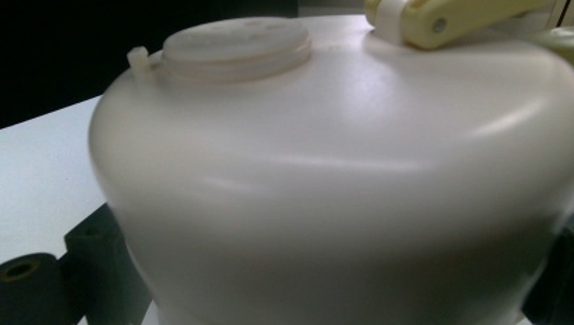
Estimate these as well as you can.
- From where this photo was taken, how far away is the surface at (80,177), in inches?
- That's 9.2 in.
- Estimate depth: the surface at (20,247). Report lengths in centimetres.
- It's about 17.9 cm away.
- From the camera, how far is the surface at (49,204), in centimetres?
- Roughly 21.0 cm.
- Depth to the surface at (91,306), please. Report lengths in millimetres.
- About 83 mm from the camera.
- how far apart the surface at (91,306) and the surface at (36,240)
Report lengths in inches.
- 5.5 in
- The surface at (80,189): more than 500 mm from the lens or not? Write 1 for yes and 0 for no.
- 0
